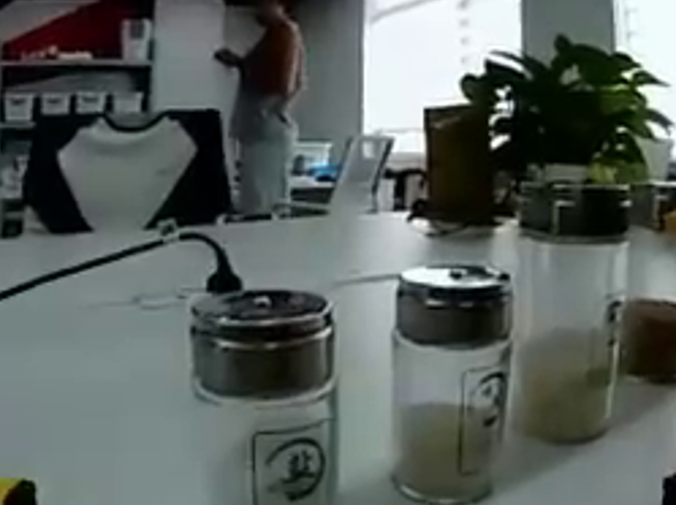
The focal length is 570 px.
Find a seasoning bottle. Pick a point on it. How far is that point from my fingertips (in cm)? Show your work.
Where the fingertips would meet: pixel (344, 458), depth ~ 12.4 cm
Seasoning bottle: pixel (454, 308), depth ~ 20.0 cm
Ahead = object depth - fingertip depth = 20.0 - 12.4 = 7.6 cm
Right of the fingertips ~ 3.7 cm
Down from the fingertips ~ -2.5 cm
Straight-line distance = sqrt(ahead**2 + right**2 + down**2) = sqrt(7.6**2 + 3.7**2 + (-2.5)**2) = 8.8 cm
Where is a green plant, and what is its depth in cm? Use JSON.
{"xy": [574, 109], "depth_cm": 91.3}
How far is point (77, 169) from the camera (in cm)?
114.7
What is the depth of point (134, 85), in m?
4.755
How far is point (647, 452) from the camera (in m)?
0.236
